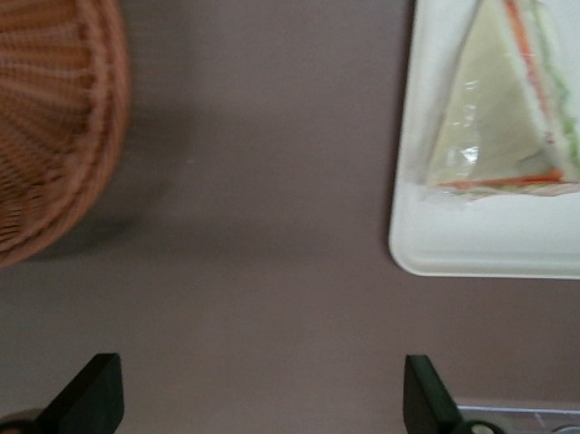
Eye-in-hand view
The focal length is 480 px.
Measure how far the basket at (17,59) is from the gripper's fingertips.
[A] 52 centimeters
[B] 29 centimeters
[B] 29 centimeters
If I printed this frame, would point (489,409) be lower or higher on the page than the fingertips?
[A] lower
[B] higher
[A] lower
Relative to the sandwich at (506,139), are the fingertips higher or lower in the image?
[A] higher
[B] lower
[B] lower
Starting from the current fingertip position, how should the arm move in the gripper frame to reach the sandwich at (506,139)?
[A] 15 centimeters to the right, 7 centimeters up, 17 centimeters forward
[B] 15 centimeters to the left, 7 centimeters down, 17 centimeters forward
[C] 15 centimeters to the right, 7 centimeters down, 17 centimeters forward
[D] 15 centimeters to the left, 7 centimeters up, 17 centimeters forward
[A] 15 centimeters to the right, 7 centimeters up, 17 centimeters forward
